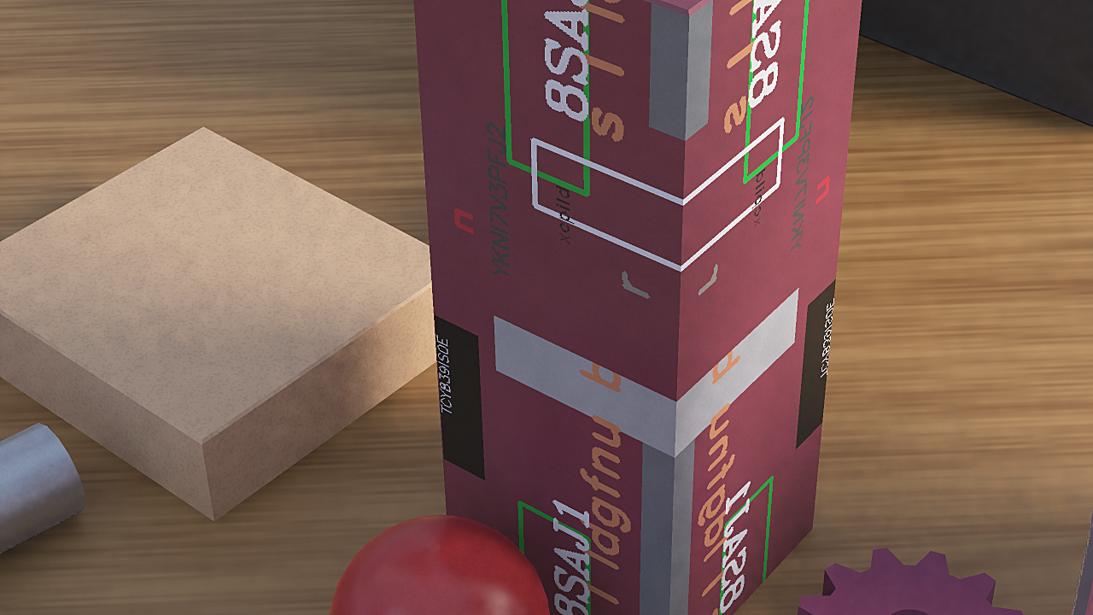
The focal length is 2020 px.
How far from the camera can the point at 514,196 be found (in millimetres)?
444

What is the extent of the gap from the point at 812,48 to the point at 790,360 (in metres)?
0.09

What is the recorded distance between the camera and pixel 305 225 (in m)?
0.61

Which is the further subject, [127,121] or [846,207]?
[127,121]

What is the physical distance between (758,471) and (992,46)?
0.26 meters

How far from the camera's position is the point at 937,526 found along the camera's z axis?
548 mm

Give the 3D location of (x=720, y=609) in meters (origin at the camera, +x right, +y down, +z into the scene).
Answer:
(0.044, 0.077, 0.514)

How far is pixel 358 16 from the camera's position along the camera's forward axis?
2.508 feet

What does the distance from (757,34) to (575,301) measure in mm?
76

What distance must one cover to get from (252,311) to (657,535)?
0.522 ft

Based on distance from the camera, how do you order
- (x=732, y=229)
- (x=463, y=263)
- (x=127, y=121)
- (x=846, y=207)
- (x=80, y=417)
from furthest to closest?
(x=127, y=121) → (x=846, y=207) → (x=80, y=417) → (x=463, y=263) → (x=732, y=229)

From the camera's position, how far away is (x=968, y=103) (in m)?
0.71

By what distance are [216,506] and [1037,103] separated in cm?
32.9

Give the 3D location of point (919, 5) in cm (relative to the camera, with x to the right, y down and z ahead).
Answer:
(13.1, -10.6, 71.2)

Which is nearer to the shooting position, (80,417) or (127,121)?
(80,417)

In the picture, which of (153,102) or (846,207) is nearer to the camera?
(846,207)

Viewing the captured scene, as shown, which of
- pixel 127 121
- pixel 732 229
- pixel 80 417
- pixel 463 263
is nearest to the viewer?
pixel 732 229

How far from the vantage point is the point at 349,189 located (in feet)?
2.22

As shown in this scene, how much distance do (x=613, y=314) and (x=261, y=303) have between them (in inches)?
6.56

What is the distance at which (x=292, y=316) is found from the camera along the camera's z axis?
0.57 metres

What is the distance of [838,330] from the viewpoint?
0.61 meters

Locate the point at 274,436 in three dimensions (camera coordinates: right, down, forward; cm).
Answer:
(-7.5, 3.5, 55.7)

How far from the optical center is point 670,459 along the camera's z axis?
18.00 inches
